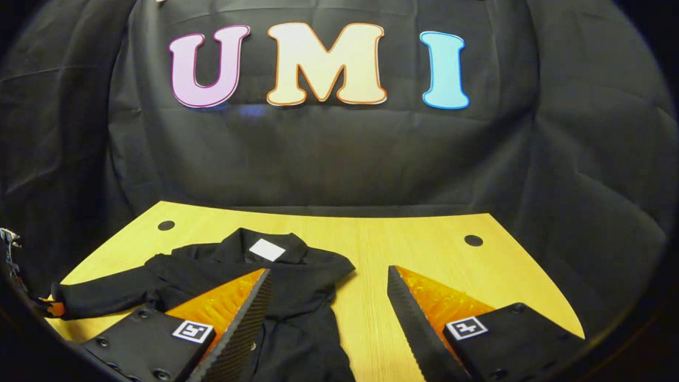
<question>Given 20 centimetres, is the small white label @ (x=267, y=249) nearer the camera than that?</question>
<answer>nope</answer>
<question>Please tell me the depth of the black button-front jacket @ (x=301, y=280) as seen from the camera. I need it in cm. Leave out the unit.</question>
<answer>38.9</answer>
<question>Estimate the distance from the camera to the spot at pixel (x=180, y=165). I need it in cm. Leave out the unit.</question>
<answer>70.2</answer>
<question>Camera-to-pale wooden table @ (x=375, y=244) range? I need it in cm. Leave out the unit.</question>
<answer>53.7</answer>
<question>How far is it from the black button-front jacket @ (x=301, y=280) over to the small white label @ (x=267, y=249)? I need it in cm. Leave out the unit.</question>
<answer>14.6</answer>
<question>What's the distance from my viewpoint to the spot at pixel (x=358, y=319)? I need it in cm. Leave out the unit.</question>
<answer>33.2</answer>
